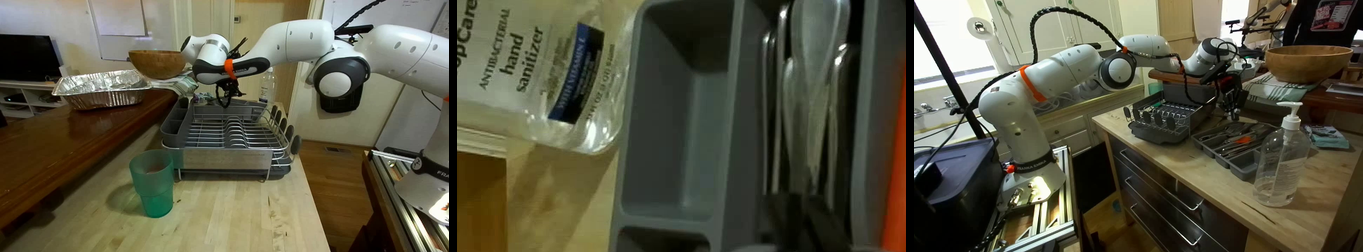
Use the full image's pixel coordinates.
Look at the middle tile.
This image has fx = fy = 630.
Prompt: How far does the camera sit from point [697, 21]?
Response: It's about 33.4 cm away.

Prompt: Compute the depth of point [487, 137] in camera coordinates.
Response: Depth: 188.7 cm.

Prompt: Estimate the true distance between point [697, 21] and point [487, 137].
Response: Around 166.4 cm.

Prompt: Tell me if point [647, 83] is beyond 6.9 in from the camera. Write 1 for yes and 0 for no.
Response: 1

